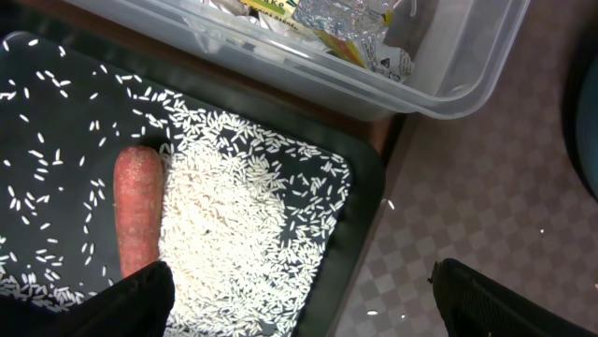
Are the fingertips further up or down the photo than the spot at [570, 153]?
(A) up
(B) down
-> (B) down
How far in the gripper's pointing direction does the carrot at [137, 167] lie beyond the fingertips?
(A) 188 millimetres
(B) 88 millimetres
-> (B) 88 millimetres
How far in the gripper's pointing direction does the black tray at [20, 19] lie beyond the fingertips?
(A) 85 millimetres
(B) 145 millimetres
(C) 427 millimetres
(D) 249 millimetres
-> (B) 145 millimetres
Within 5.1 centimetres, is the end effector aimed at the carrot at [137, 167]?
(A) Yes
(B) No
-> (B) No
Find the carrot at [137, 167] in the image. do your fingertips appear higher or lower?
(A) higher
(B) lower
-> (B) lower
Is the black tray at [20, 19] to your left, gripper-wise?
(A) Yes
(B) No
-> (A) Yes
